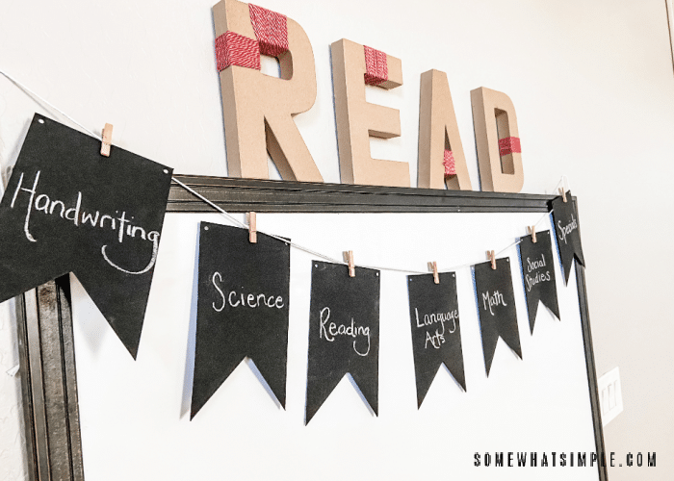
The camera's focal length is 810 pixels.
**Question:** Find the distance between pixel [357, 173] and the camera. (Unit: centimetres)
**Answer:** Maybe 93.1 centimetres.

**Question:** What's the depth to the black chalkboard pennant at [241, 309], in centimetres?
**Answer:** Its depth is about 79.0 centimetres.

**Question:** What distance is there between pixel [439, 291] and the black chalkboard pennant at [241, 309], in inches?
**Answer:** roughly 11.9 inches

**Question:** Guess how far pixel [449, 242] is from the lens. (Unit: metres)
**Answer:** Roughly 1.038 metres.

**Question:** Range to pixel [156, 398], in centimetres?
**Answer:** The depth is 74.4 centimetres.

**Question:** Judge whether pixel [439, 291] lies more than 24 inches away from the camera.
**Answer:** Yes.

